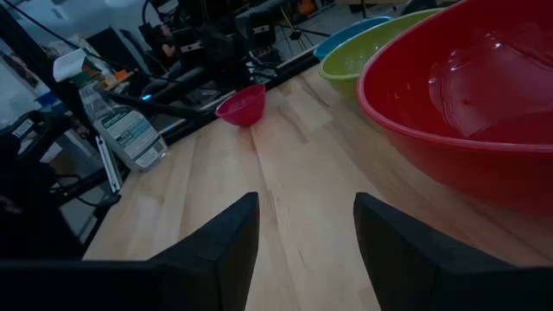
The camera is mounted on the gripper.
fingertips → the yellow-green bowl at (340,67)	39 cm.
